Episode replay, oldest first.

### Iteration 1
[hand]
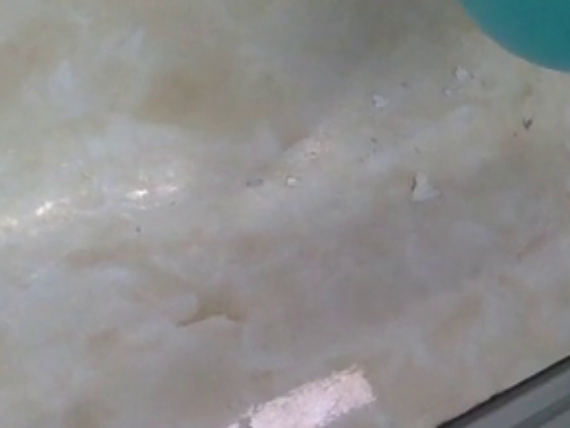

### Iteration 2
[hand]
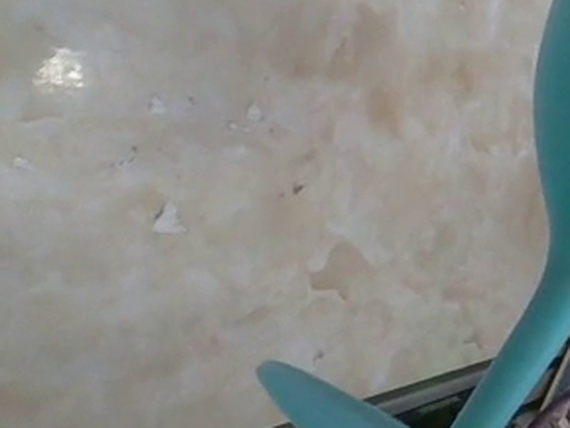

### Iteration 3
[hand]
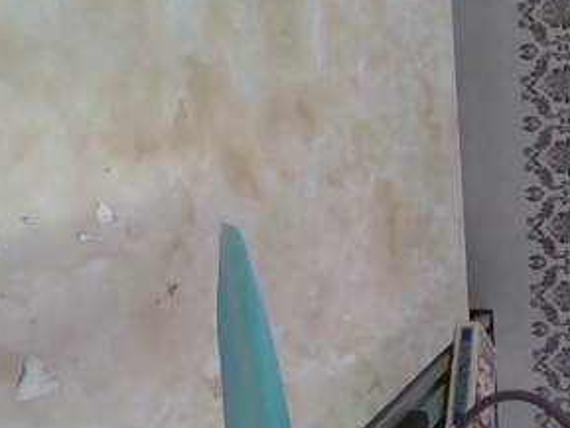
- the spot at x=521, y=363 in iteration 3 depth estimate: 68.5 cm
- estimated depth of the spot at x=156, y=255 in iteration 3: 27.0 cm
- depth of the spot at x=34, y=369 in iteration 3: 21.8 cm
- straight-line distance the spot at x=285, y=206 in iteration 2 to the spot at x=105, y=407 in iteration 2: 11.3 cm
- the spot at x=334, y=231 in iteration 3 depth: 40.3 cm
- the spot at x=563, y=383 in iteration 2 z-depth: 58.4 cm
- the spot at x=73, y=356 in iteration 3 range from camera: 23.3 cm
